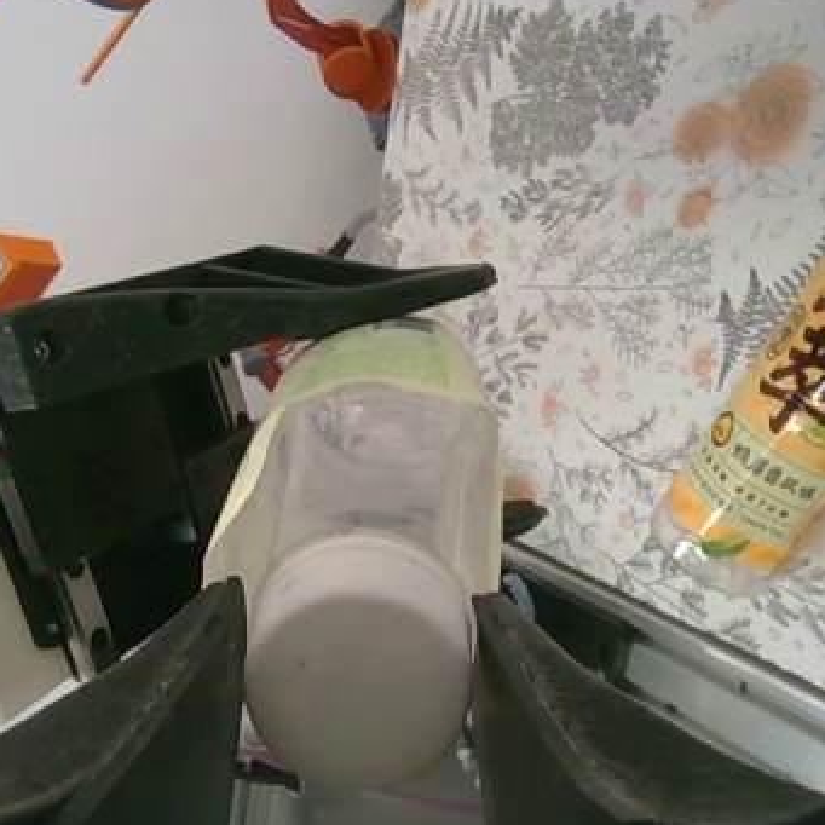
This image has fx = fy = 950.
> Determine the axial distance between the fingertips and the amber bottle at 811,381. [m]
About 0.187 metres.
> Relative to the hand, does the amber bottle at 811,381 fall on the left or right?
Right.
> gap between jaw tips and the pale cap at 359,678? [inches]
About 0.7 inches.
